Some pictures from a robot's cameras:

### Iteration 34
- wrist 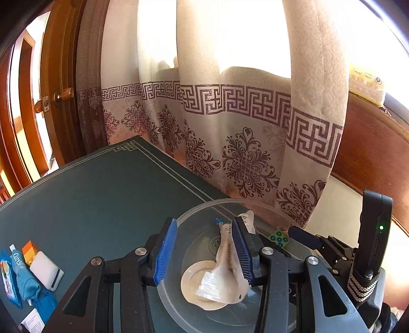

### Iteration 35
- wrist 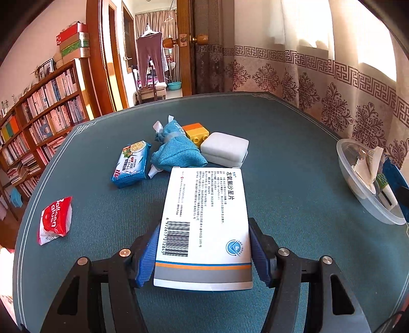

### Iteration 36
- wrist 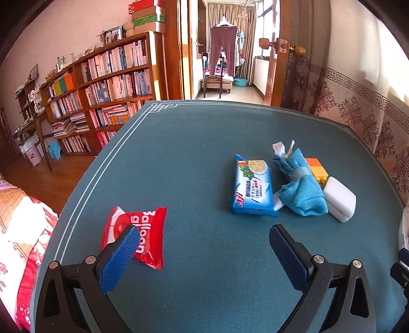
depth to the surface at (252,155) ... 25.5 centimeters
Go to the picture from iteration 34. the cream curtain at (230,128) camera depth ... 27.4 centimeters
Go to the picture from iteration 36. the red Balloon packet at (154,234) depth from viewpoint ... 13.3 centimeters
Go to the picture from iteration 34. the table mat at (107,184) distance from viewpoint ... 31.8 centimeters
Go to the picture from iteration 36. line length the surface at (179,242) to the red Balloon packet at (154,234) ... 3.3 centimeters
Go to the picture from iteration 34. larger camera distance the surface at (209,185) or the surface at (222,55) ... the surface at (209,185)
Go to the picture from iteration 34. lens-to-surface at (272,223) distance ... 26.2 centimeters
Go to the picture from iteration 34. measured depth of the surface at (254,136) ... 24.1 centimeters
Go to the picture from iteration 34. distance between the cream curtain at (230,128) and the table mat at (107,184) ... 29.8 centimeters
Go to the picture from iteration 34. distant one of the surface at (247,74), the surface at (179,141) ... the surface at (179,141)
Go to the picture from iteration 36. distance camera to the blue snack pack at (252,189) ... 17.7 centimeters
